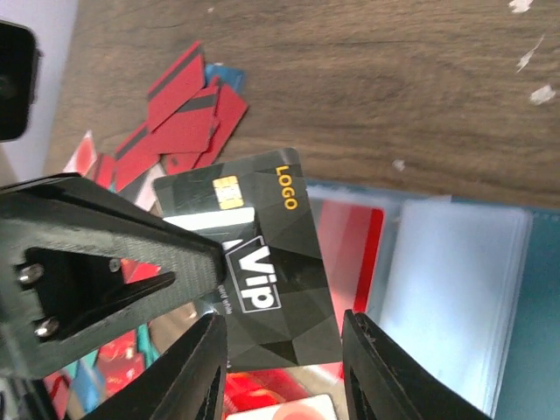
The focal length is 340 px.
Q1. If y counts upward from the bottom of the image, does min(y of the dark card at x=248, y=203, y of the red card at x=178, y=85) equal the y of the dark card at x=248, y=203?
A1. Yes

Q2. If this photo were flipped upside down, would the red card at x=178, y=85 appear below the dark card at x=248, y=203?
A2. Yes

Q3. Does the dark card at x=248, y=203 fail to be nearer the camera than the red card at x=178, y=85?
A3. No

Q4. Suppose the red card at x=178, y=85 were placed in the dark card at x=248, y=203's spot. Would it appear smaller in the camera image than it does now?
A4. No

